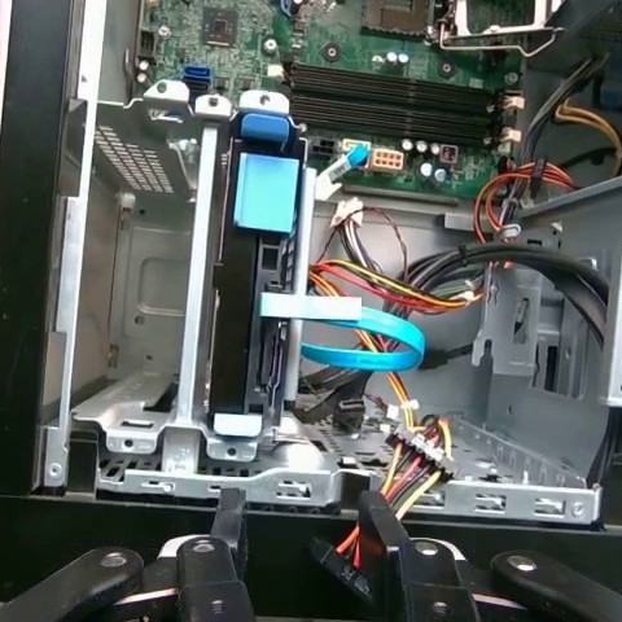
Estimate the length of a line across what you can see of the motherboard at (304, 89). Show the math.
Actual size ~ 22.5 cm
Edge pixels: (135, 79), (502, 102)
Size in pixels = sqrt((502 - 135)**2 + (102 - 79)**2) = 368 px
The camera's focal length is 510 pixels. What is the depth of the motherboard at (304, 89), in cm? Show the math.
Depth = focal length * actual size / size in pixels = 510 * 22.5 / 368 = 31.2 cm
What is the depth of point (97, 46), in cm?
16.6
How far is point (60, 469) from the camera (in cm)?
16.6
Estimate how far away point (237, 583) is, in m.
0.095
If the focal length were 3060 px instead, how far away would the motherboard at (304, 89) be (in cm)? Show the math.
Depth = focal length * actual size / size in pixels = 3060 * 22.5 / 368 = 187.1 cm
